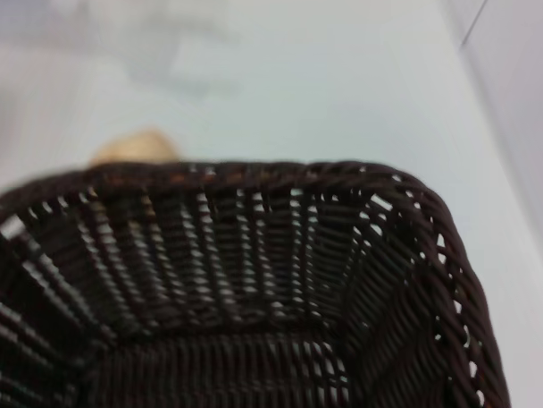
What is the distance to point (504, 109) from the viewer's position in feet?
1.512

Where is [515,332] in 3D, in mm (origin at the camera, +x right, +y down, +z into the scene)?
(157, 82, 349)

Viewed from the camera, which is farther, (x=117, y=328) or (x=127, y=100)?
(x=127, y=100)

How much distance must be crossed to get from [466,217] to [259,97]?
186 mm

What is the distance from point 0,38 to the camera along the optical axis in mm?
426

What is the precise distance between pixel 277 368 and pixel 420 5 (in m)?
0.428

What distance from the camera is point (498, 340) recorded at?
34.3 centimetres

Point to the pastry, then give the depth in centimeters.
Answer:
[135,148], 32.3 centimeters

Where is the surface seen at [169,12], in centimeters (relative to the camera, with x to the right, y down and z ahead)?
(-9.1, -16.9, 48.3)

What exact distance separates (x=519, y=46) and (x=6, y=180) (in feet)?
1.311

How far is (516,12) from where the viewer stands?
0.450m

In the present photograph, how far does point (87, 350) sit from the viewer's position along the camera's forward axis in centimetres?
29.2

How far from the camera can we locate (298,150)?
41.2 cm

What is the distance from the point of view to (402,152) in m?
0.431

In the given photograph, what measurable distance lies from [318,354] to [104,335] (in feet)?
0.389

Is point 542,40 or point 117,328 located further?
point 542,40

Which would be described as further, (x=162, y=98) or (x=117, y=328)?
(x=162, y=98)

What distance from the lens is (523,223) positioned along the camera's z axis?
0.409 m
